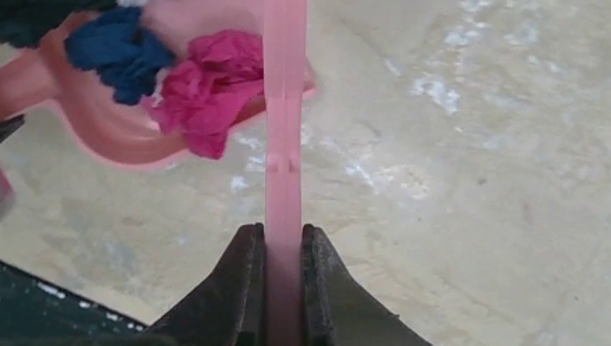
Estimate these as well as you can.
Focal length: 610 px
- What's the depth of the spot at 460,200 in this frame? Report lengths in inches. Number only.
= 14.3
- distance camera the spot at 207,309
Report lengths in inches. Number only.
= 3.6
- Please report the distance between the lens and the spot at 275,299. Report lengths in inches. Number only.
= 4.0
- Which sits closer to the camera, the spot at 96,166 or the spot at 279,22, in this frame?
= spot at 279,22
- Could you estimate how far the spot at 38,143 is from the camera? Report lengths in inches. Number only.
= 13.8
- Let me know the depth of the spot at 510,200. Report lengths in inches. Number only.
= 14.3
